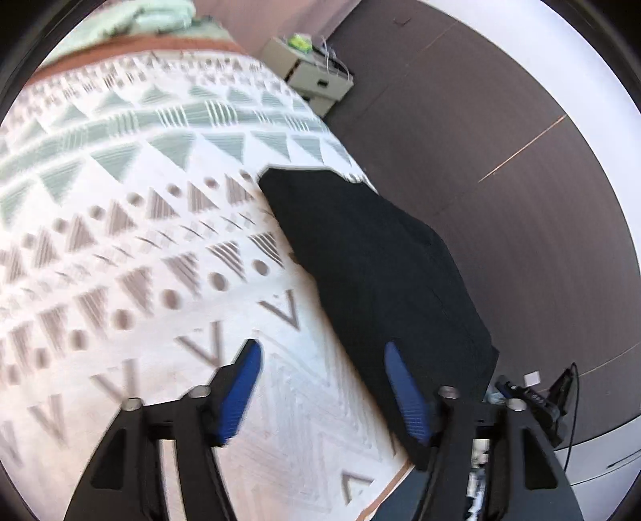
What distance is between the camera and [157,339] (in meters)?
0.171

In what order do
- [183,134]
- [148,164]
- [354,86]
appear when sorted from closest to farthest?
[148,164]
[183,134]
[354,86]

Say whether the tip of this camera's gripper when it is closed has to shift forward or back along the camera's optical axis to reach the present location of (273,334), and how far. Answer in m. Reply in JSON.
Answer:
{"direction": "forward", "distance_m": 0.100}

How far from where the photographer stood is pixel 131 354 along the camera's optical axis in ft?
0.496

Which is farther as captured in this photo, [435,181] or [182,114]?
[435,181]

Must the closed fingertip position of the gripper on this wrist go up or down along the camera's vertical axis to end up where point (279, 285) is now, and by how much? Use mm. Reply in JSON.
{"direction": "up", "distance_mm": 28}

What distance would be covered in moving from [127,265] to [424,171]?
1277 millimetres

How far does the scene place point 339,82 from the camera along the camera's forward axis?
1084 mm

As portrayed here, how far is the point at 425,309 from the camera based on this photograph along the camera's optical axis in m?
0.300

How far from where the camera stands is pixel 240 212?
0.890 ft

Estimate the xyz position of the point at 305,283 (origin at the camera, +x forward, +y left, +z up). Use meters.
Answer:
(0.278, 0.018, -0.006)

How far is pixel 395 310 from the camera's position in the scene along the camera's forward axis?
0.870ft

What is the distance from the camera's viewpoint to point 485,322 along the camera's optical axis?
1100 mm

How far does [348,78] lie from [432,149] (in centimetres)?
66.0

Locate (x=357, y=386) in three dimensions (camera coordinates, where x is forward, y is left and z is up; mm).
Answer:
(261, -42, -121)

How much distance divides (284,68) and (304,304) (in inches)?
51.39

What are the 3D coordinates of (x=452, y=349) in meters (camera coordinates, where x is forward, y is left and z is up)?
(0.299, -0.181, -0.098)

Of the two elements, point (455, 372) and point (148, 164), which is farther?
point (455, 372)

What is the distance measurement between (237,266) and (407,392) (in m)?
0.204

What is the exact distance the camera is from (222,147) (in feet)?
0.990

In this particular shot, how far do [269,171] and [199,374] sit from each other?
243mm

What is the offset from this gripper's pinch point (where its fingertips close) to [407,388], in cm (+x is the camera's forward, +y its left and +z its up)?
(-4.5, -3.4, -0.8)

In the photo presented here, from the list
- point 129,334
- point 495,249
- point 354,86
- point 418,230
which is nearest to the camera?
point 129,334

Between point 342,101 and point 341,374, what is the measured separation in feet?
5.078

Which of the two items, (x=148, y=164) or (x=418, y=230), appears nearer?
(x=148, y=164)

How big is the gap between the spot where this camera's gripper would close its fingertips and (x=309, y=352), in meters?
0.122

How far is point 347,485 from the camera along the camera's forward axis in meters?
0.197
